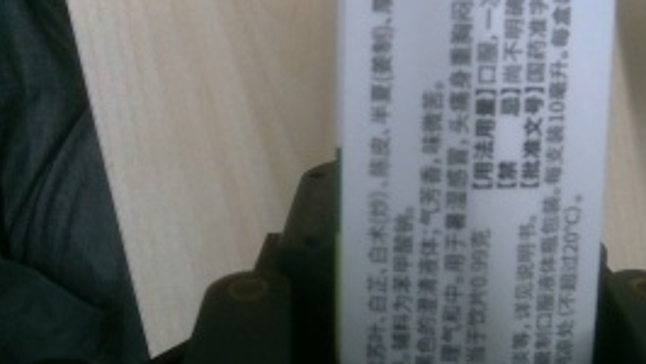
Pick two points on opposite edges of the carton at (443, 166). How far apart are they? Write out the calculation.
Actual span: about 3.1 cm
Endpoints: (344, 165), (603, 168)
Apparent span = sqrt((603 - 344)^2 + (168 - 165)^2) = 259 px
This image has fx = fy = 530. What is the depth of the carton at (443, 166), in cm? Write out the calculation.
Depth = focal length * actual span / apparent span = 530 * 3.1 / 259 = 6.3 cm
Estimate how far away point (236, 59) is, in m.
0.162
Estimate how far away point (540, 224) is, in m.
0.064
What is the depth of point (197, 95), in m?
0.163
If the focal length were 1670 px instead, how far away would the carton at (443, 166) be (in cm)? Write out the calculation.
Depth = focal length * actual span / apparent span = 1670 * 3.1 / 259 = 20.0 cm
